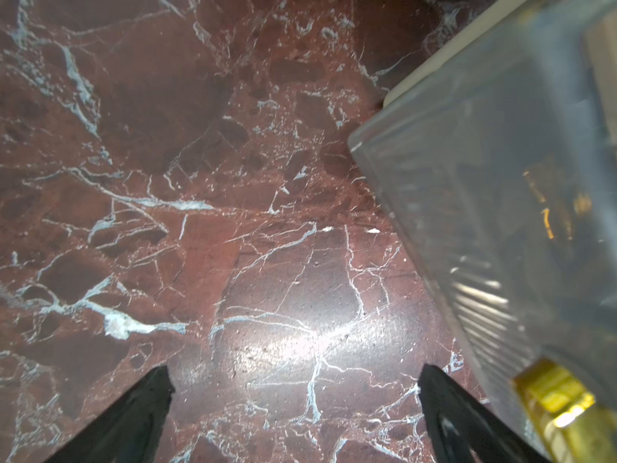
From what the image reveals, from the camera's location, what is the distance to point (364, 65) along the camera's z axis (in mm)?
261

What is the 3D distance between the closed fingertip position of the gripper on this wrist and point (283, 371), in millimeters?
179

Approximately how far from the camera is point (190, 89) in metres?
0.220

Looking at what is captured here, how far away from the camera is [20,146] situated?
19.0 centimetres

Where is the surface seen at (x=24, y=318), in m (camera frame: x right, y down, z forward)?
(-0.230, 0.065, 0.196)

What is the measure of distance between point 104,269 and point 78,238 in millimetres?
31

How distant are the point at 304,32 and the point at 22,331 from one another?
1.119ft

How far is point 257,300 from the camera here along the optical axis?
24.5 cm

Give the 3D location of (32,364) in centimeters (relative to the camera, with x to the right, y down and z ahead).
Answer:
(-22.6, 10.2, 19.9)

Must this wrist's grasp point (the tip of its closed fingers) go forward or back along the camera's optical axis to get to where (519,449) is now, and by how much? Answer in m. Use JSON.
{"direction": "back", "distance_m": 0.033}

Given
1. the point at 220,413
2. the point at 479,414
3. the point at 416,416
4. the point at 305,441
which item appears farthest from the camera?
the point at 416,416

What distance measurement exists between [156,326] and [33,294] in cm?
9.7

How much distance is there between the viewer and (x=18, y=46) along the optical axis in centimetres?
18.6

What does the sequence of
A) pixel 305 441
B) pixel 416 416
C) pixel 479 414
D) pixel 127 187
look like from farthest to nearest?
1. pixel 416 416
2. pixel 305 441
3. pixel 127 187
4. pixel 479 414

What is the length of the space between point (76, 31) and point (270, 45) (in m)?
0.156

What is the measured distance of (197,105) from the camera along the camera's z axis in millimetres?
222

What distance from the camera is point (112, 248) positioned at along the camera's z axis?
8.27 inches

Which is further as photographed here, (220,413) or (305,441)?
(305,441)

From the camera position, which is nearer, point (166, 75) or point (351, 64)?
point (166, 75)

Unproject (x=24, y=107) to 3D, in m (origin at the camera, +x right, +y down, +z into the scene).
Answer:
(-0.222, -0.091, 0.189)

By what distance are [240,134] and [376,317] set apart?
0.219 meters

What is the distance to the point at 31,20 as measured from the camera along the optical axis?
7.37 inches

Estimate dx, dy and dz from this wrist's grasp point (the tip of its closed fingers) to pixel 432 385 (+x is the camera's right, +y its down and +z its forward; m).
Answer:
(0.047, -0.002, -0.005)

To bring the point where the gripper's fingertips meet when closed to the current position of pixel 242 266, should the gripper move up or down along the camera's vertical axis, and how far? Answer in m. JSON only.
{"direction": "up", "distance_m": 0.020}

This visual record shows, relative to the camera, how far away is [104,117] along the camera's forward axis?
0.204 metres

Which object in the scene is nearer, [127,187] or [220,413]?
[127,187]

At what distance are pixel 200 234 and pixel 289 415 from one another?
0.622 ft
